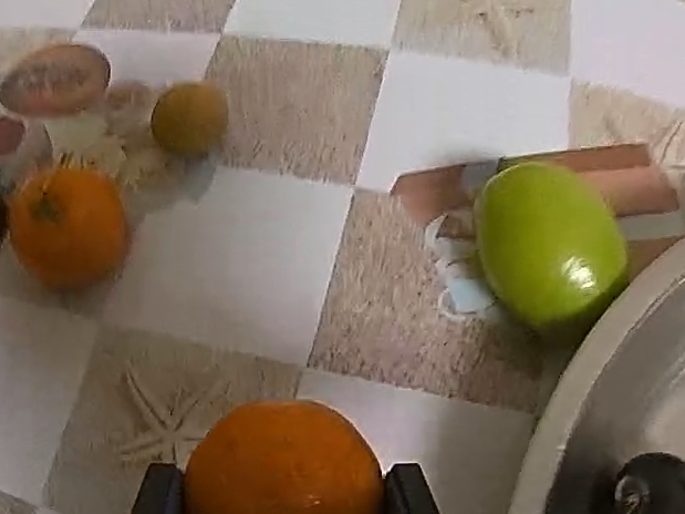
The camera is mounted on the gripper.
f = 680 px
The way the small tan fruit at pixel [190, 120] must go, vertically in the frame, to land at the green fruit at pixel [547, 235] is down.
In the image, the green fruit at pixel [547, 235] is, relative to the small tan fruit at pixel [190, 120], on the right.
